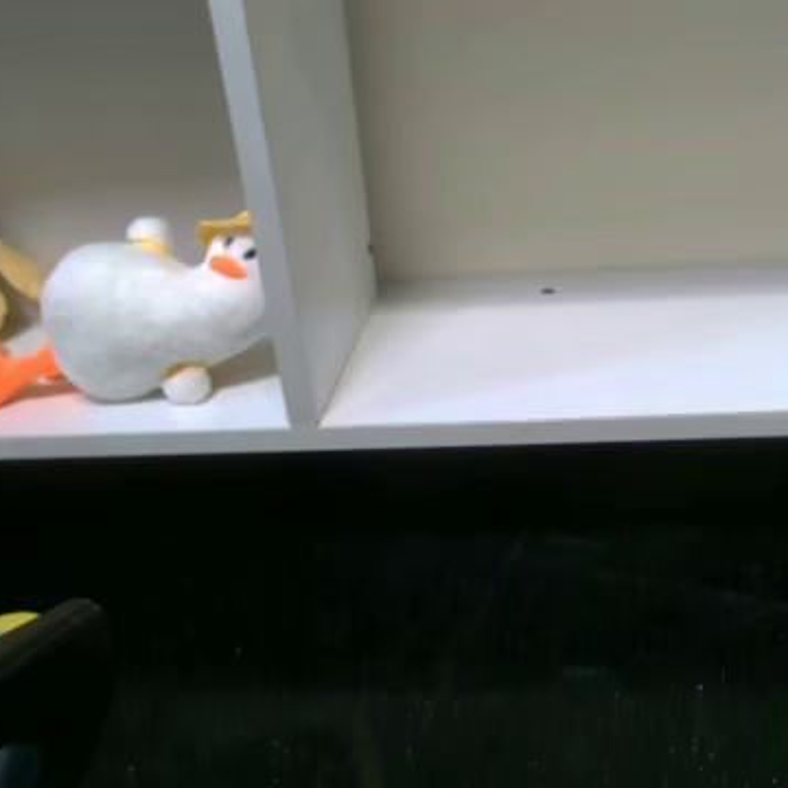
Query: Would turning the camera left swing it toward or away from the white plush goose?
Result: toward
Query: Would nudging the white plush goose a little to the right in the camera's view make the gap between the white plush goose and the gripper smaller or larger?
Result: smaller
